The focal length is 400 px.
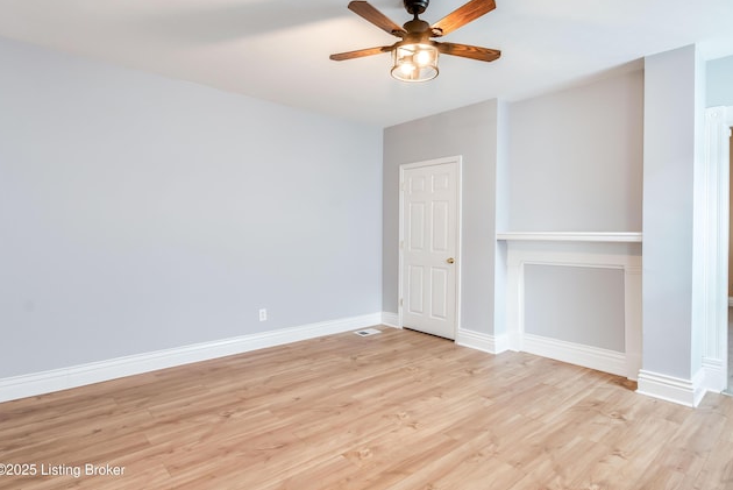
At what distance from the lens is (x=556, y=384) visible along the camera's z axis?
10.5 feet

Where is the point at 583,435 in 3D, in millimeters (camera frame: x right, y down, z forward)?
(1307, 1149, 2398)

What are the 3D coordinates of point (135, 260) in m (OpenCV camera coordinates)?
(-1.93, 0.13, 3.33)

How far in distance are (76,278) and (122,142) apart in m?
1.14

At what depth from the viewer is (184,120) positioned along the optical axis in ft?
11.7

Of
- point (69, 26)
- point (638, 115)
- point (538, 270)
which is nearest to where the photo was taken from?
point (69, 26)

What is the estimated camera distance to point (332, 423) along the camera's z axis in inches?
100

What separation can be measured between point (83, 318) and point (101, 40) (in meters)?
2.06

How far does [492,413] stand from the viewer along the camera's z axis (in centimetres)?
267

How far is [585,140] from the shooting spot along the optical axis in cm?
358

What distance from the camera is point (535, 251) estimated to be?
3873 millimetres

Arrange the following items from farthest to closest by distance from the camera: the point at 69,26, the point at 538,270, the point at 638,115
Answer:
the point at 538,270 → the point at 638,115 → the point at 69,26

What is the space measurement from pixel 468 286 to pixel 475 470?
2349 mm

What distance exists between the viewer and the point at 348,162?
4.83 metres

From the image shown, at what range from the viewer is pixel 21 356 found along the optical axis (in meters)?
2.86

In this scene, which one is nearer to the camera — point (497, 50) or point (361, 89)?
point (497, 50)

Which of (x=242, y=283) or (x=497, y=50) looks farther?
(x=242, y=283)

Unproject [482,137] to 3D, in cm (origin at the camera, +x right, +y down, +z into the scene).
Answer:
(118, -109, 406)

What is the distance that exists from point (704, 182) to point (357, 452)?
316cm

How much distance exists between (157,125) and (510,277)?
11.9ft

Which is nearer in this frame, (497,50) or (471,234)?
(497,50)

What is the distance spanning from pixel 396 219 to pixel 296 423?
117 inches

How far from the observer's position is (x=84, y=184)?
3.10m
